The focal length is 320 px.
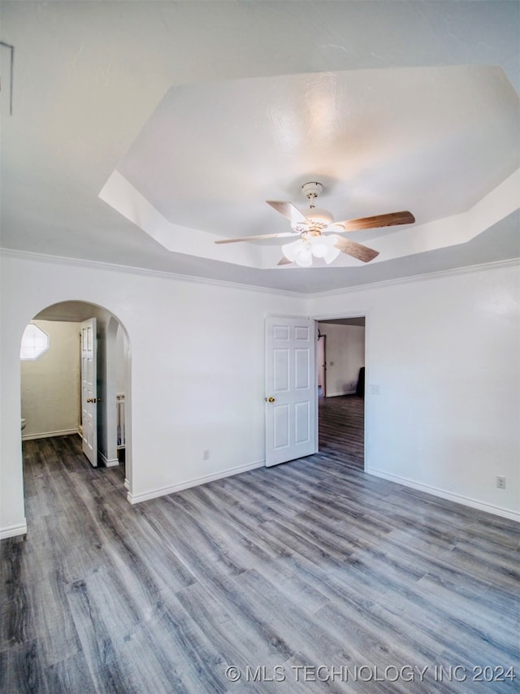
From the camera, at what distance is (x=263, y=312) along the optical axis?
449 cm

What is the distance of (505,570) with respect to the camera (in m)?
2.35

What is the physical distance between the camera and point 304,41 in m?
0.88

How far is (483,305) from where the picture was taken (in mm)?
3258

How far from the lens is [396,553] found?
2.57 meters

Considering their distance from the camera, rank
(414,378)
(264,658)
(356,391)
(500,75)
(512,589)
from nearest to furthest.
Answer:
(500,75)
(264,658)
(512,589)
(414,378)
(356,391)

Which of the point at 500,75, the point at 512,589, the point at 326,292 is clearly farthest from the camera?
the point at 326,292

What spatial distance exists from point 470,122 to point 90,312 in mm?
5546

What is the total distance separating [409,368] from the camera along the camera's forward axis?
12.6 ft

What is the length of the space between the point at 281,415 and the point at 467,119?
3.74m

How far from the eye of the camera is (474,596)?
2.11 meters

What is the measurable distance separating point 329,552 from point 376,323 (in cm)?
272

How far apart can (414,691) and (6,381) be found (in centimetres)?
347

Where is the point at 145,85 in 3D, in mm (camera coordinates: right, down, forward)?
(-375, -852, 1027)

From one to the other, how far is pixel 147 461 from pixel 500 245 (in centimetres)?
396

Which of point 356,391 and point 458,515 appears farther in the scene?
point 356,391

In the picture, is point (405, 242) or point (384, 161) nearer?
point (384, 161)

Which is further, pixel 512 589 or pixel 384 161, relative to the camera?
pixel 512 589

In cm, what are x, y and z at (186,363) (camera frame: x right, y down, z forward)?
(-88, 20, 378)

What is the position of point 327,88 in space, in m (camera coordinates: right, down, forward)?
(0.28, -1.07, 1.30)

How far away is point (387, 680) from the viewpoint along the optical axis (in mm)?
1583

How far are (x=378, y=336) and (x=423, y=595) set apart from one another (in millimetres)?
2741

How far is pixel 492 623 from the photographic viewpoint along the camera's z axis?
190cm
